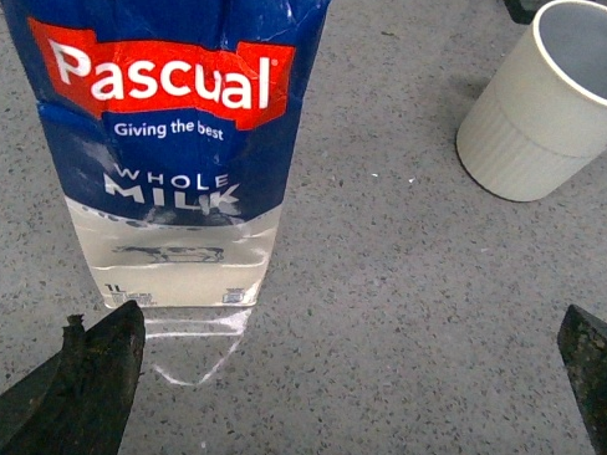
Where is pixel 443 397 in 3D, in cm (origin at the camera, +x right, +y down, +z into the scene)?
(7.2, 8.7, 25.4)

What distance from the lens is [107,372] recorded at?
3.29 inches

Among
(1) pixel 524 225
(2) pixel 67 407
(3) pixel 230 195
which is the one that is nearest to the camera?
(2) pixel 67 407

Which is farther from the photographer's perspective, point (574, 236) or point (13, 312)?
point (574, 236)

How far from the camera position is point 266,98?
0.109 metres

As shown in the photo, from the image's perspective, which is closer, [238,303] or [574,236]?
[238,303]

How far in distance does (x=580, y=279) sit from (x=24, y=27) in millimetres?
321

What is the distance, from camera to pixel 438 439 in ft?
0.797

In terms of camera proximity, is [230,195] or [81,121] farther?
[230,195]

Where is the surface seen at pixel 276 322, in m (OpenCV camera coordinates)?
(-0.014, 0.049, 0.255)

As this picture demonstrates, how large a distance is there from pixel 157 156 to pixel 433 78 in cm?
30.3

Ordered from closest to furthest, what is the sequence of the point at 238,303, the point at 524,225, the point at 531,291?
the point at 238,303 < the point at 531,291 < the point at 524,225

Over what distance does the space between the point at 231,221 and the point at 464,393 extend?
173mm

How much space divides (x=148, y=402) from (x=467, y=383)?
6.32 inches

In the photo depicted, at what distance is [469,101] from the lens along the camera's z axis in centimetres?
37.0

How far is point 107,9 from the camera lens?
9.2 cm

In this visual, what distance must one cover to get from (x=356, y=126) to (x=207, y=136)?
0.230 meters

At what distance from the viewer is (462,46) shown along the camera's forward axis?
0.401 meters

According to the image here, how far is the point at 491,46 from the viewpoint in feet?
1.343

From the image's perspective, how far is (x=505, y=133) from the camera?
29.2 centimetres

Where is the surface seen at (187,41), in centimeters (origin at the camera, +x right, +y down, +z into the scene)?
(-2.3, -3.7, 10.0)

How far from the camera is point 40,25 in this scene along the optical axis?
0.299ft
